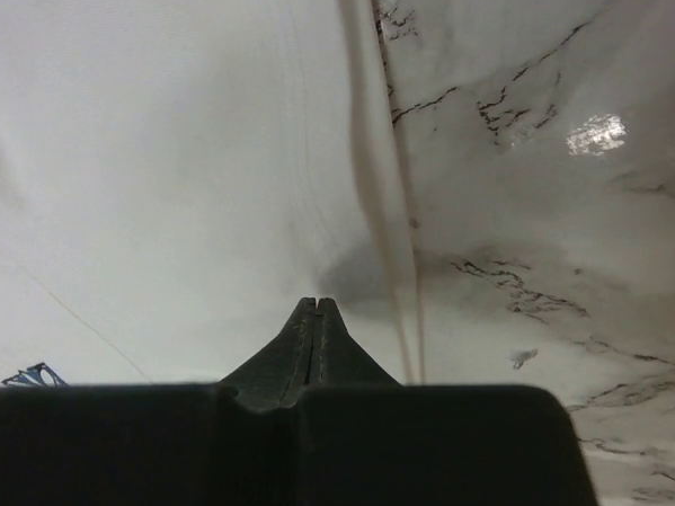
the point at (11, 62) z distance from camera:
13.8 centimetres
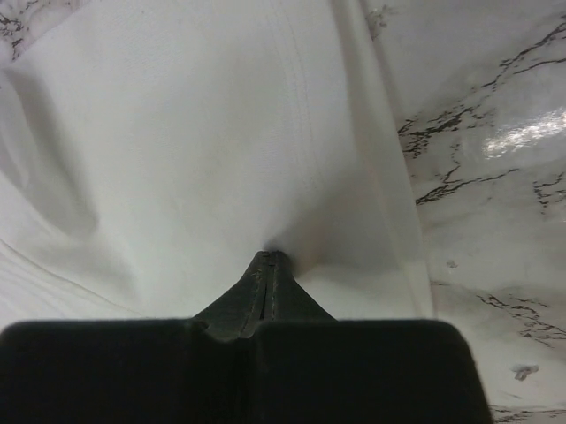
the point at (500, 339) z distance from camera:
13.5 centimetres
